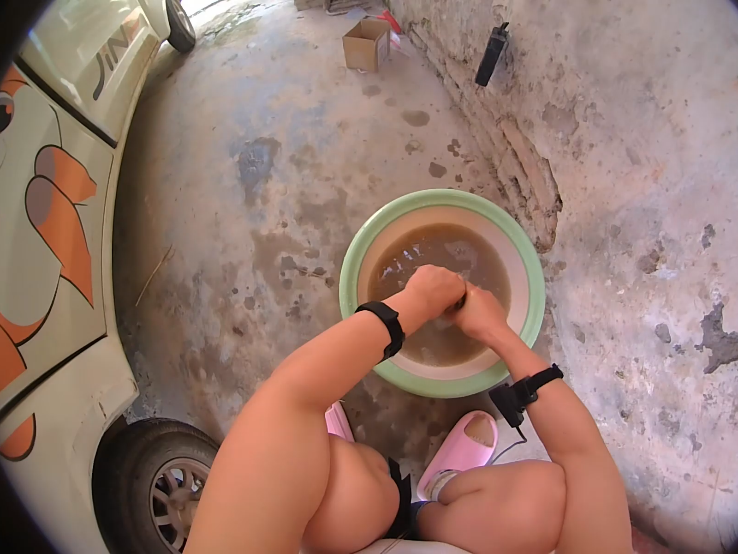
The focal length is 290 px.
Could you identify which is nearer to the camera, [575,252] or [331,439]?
[331,439]

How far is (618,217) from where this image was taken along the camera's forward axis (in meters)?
0.284

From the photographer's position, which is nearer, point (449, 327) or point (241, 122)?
point (449, 327)

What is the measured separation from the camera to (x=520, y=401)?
1.031ft

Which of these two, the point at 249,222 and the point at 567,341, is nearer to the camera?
the point at 567,341

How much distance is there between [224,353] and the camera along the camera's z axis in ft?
1.981

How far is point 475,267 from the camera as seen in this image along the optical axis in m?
0.544

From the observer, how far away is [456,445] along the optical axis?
48.8 cm

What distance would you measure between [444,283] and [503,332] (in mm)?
112

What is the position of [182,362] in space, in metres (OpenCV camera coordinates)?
(-0.494, 0.223, 0.606)

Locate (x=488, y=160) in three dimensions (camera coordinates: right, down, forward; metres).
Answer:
(0.296, -0.294, 0.627)

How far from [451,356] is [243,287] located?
489mm

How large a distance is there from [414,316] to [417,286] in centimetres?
5.1

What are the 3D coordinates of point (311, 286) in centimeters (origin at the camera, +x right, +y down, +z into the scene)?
(-12.7, 2.1, 61.8)

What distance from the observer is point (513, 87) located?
1.318 feet

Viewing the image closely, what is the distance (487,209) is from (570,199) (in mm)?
161

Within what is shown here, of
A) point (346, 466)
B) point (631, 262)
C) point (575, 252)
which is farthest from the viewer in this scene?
point (575, 252)

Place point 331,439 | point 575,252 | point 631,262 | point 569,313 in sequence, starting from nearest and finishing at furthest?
point 331,439 → point 631,262 → point 575,252 → point 569,313

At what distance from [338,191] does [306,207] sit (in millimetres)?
83

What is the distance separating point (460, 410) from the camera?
1.771 ft

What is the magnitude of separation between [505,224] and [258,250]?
54.3 cm

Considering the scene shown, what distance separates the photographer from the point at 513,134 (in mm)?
490

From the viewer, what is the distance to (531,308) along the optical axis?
18.03 inches
